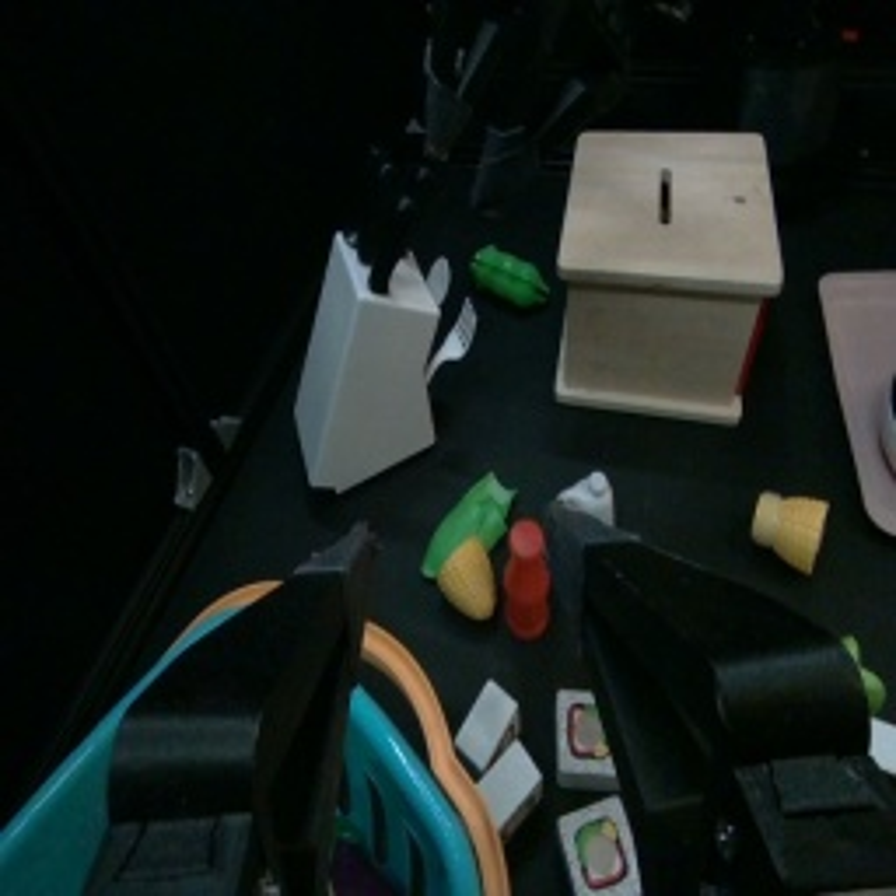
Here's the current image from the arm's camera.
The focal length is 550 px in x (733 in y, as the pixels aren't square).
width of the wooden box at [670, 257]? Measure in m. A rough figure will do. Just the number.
0.15
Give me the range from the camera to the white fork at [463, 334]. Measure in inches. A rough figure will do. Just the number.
17
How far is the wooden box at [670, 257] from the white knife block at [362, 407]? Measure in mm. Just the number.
245
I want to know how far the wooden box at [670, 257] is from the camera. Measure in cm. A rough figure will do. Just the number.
40
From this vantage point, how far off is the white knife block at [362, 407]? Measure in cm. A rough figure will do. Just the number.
43
